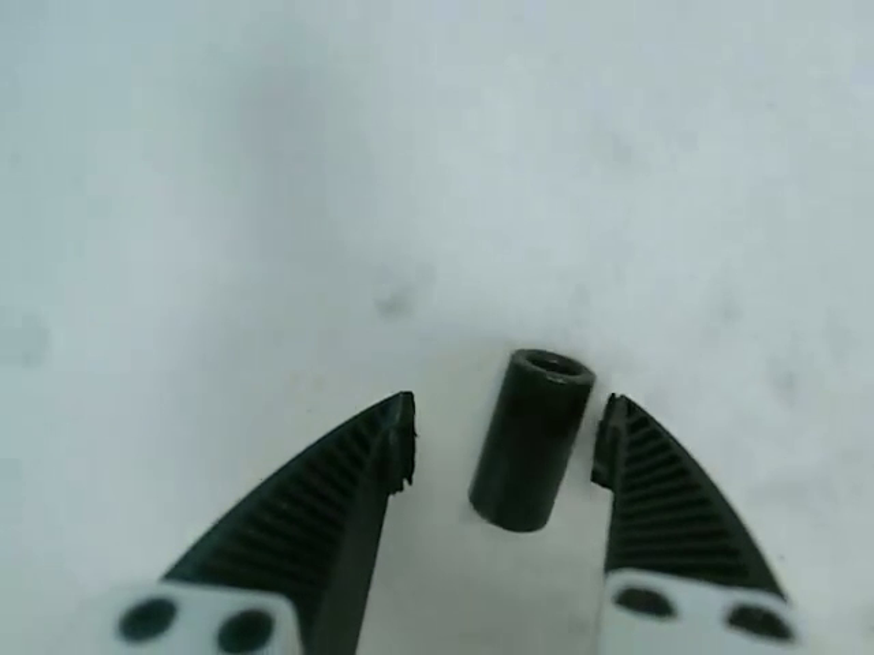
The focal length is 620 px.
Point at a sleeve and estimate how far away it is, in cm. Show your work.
Pixel: (531, 437)
Edges: (500, 527), (558, 354)
Apparent size = sqrt((558 - 500)**2 + (527 - 354)**2) = 182 px
Physical size ~ 4.3 cm
Depth = focal length * physical size / apparent size = 620 * 4.3 / 182 = 14.6 cm
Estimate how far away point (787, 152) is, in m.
0.114
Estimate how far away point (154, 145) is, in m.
0.189
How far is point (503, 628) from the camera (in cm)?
16.0
